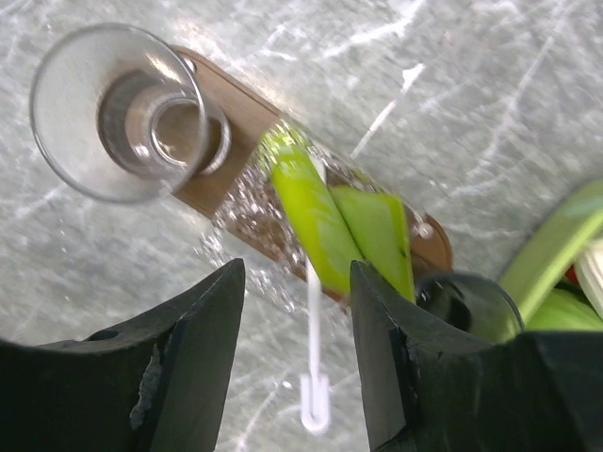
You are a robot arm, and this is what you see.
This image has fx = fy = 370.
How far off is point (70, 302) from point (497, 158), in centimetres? The distance is about 39.8 cm.
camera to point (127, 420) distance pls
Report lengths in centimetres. Looks like 6.1 cm.
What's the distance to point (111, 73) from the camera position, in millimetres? Roughly 200 mm from the viewpoint.
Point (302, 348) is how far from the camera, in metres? Looks like 0.341 m.
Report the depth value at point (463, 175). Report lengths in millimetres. Around 317 mm.
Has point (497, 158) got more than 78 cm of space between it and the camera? No.
